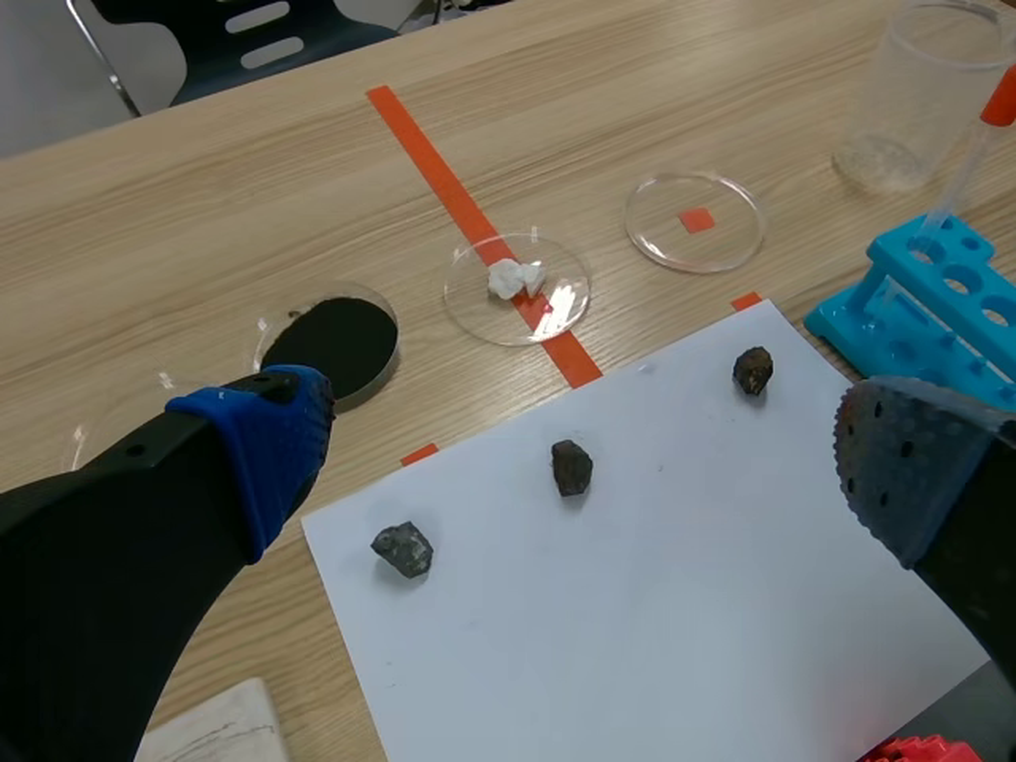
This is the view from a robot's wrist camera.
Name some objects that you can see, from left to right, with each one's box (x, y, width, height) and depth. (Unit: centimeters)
1. clear petri dish: [60, 371, 153, 100], 35.5 cm
2. clear petri dish: [251, 283, 147, 130], 37.2 cm
3. white paper sheet: [305, 303, 681, 459], 30.0 cm
4. dark rock: [371, 522, 62, 57], 29.2 cm
5. clear petri dish: [444, 227, 147, 119], 37.7 cm
6. white crumpled piece: [489, 259, 57, 41], 37.8 cm
7. dark rock: [551, 440, 43, 57], 30.7 cm
8. clear petri dish: [625, 171, 142, 102], 41.6 cm
9. dark rock: [733, 346, 40, 49], 33.3 cm
10. blue test tube rack: [805, 216, 211, 194], 29.0 cm
11. clear plastic beaker: [833, 0, 183, 192], 34.8 cm

